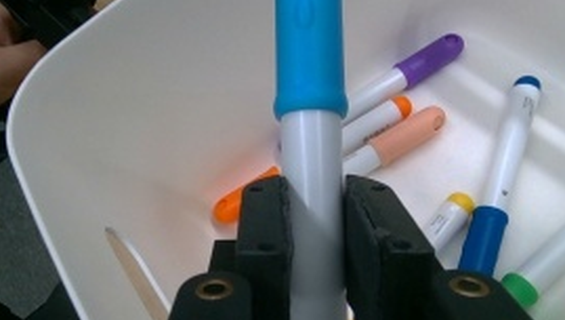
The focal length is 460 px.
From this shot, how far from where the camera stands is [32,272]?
0.985 metres

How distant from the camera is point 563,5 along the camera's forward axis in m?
0.241

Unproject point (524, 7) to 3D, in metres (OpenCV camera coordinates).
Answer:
(0.134, -0.084, 0.259)

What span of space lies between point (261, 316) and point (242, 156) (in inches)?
7.91

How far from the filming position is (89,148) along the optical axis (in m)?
0.191

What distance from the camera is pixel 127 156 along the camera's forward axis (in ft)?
0.695

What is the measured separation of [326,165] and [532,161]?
0.664 ft

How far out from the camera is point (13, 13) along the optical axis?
29.9 centimetres

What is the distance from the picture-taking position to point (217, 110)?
0.237 m

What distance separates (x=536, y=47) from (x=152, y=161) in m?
0.223

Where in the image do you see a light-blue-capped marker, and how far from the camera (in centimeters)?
(309, 36), 10.0 centimeters

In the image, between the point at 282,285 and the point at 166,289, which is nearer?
the point at 282,285

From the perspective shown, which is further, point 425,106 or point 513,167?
point 425,106

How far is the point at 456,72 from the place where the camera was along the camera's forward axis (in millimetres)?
290

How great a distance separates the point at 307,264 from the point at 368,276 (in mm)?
18

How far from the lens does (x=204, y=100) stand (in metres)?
0.227

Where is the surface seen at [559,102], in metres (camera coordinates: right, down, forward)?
(0.156, -0.032, 0.260)

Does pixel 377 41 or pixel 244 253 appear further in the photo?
pixel 377 41
